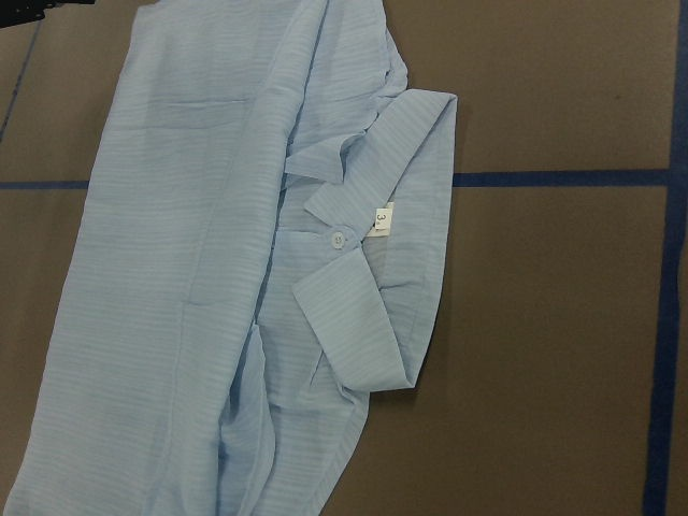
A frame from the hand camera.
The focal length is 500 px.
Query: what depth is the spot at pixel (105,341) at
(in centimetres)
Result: around 45.6 cm
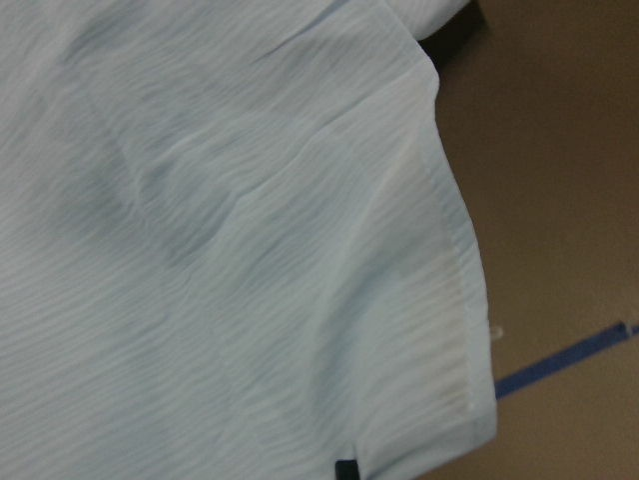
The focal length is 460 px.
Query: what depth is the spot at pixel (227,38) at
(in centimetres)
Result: around 24.1 cm
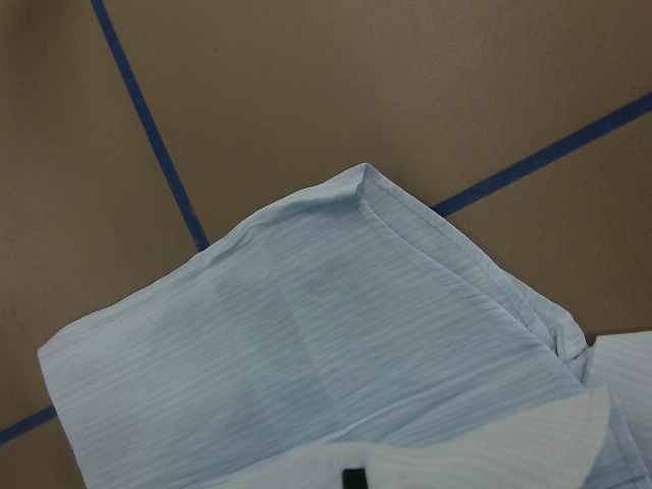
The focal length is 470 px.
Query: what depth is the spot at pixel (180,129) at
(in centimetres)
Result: around 35.8 cm
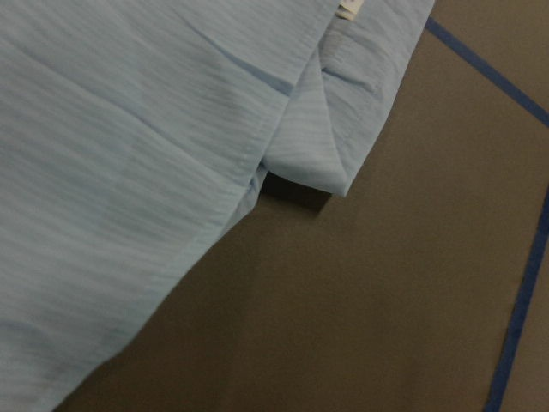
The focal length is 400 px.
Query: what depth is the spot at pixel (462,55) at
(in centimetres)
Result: around 24.7 cm
